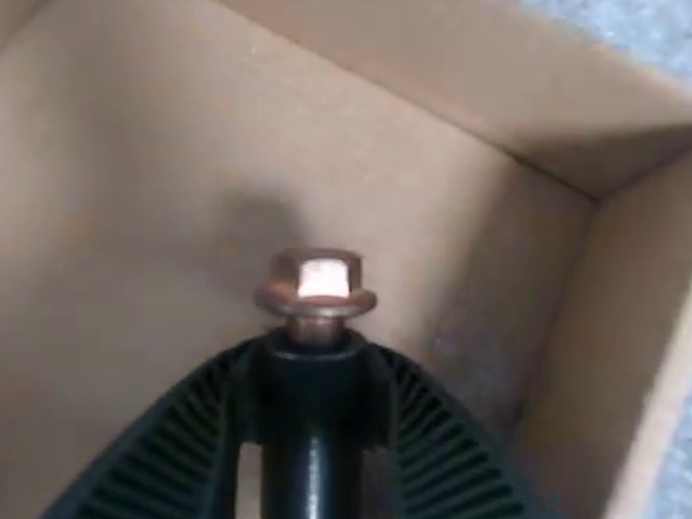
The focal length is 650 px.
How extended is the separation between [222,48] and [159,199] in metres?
0.048

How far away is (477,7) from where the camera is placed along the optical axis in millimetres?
140

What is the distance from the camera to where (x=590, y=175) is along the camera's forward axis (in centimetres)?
17.1

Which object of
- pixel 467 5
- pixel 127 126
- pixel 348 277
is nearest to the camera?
pixel 348 277

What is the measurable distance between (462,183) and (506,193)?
0.041 ft

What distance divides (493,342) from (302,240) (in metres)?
0.056

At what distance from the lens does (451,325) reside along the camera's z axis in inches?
6.58

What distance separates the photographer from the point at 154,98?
17.5cm

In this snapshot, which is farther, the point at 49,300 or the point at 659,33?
the point at 659,33

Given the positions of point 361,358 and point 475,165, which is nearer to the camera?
point 361,358

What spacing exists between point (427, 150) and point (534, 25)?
0.050 m

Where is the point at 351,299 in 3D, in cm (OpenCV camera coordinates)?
(0.1, 0.7, 11.7)

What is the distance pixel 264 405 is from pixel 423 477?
0.118 ft

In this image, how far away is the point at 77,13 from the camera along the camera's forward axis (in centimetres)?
18.2

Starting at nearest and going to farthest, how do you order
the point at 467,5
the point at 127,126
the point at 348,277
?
the point at 348,277 < the point at 467,5 < the point at 127,126

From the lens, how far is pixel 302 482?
4.65 inches

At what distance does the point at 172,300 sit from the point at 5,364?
41 mm

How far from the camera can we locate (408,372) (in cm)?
11.9

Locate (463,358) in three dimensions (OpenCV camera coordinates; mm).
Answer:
(30, 25, 165)

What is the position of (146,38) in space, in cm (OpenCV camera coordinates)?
(-5.6, -6.2, 18.0)

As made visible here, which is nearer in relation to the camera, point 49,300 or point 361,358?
point 361,358

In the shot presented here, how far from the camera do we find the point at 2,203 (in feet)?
0.548

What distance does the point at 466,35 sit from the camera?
0.149 metres
